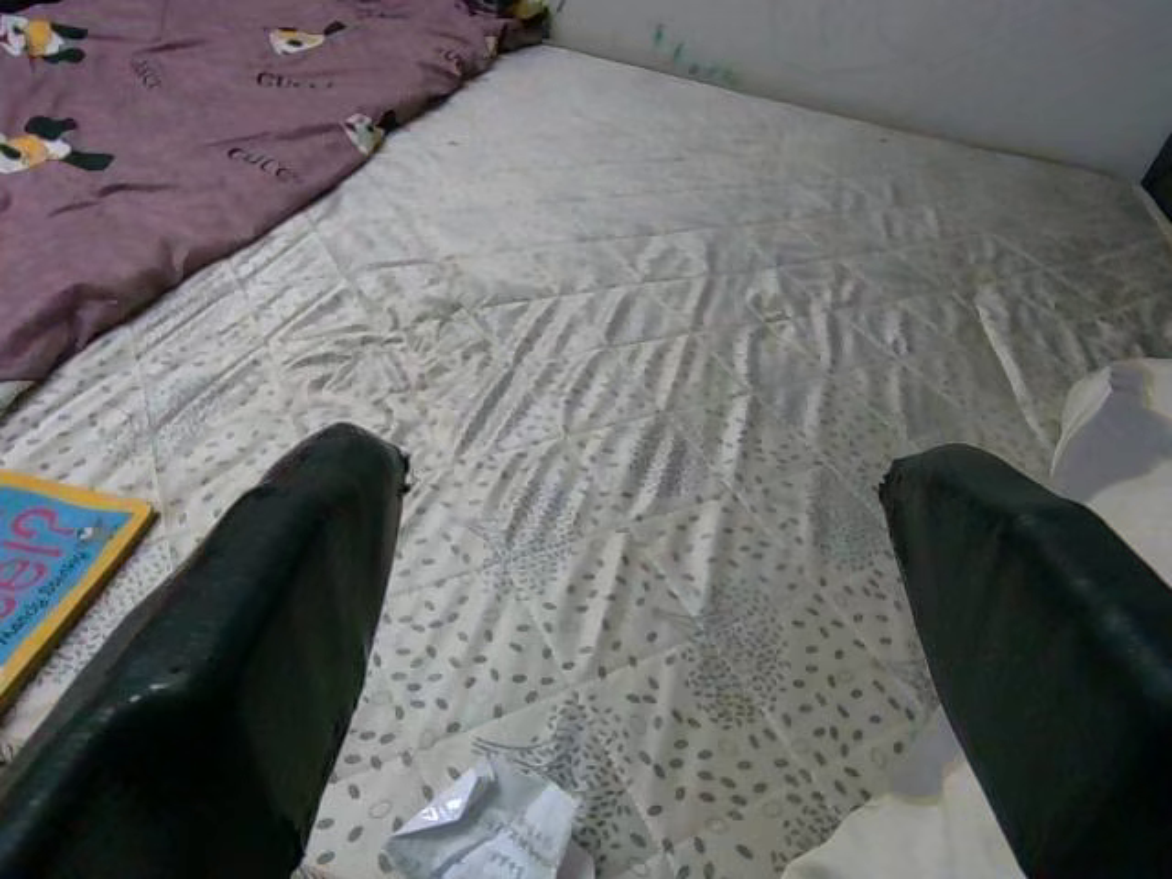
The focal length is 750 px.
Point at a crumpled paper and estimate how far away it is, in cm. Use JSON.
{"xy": [486, 828], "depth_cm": 37.6}
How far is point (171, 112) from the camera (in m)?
0.924
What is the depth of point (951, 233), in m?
1.012
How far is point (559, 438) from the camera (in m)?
0.617
